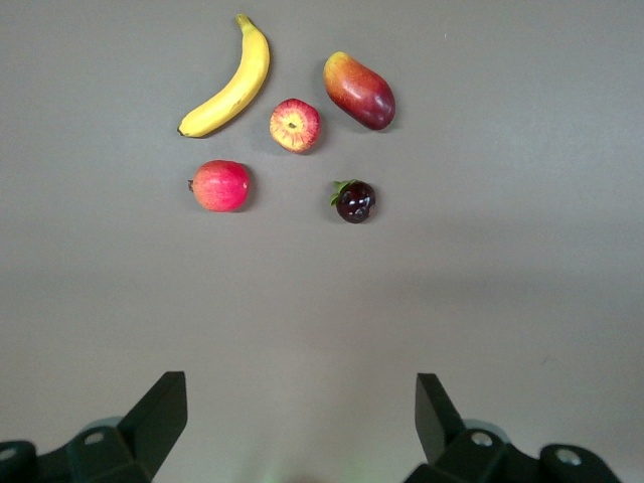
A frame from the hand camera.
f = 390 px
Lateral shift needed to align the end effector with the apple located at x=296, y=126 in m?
left by 0.029

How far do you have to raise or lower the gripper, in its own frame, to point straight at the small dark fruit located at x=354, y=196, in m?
up by 0.097

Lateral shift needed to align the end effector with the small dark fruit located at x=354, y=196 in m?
right by 0.051

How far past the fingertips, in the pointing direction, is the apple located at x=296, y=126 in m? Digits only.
0.381

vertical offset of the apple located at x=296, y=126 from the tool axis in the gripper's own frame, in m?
up by 0.191

